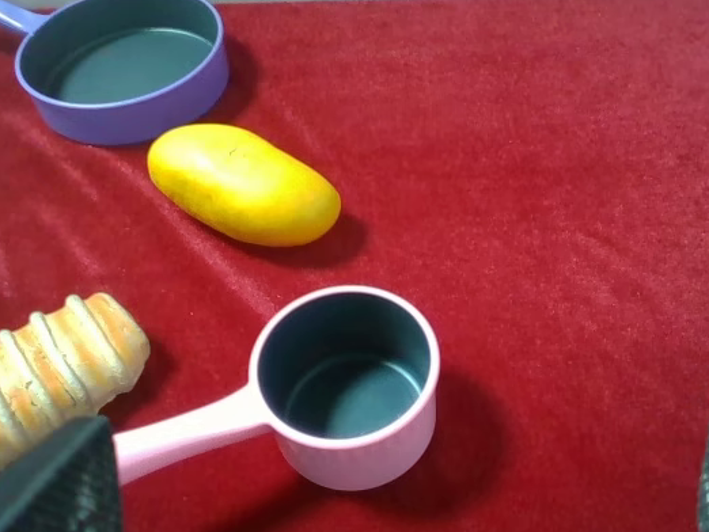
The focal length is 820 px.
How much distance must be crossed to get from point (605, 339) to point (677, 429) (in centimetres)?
5.9

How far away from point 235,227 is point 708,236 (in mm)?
274

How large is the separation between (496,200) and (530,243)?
0.04 m

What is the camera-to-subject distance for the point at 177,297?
482mm

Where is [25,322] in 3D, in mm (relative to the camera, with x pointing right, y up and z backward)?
(-186, -32, -480)

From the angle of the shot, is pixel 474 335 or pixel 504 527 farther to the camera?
pixel 474 335

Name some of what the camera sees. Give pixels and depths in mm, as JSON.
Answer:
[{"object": "shallow purple frying pan", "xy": [122, 63], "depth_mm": 625}, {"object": "smooth yellow-orange oval toy mango", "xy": [245, 183], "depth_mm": 464}, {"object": "red cloth desktop", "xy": [596, 175], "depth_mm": 517}, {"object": "small pink plastic saucepan", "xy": [348, 386], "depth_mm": 432}]

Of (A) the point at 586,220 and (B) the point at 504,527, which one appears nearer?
(B) the point at 504,527

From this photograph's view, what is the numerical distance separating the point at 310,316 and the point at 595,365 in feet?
0.50

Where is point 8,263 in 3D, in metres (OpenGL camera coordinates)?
(-0.207, 0.001, -0.509)

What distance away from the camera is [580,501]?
0.39 meters

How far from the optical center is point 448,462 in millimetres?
404

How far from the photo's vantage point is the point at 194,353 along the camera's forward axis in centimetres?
45.7

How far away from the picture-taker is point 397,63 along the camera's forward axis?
0.61 m

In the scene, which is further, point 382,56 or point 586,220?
point 382,56

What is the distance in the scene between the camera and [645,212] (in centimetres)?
49.4

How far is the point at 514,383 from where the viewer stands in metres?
0.43

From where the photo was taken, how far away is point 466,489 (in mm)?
394
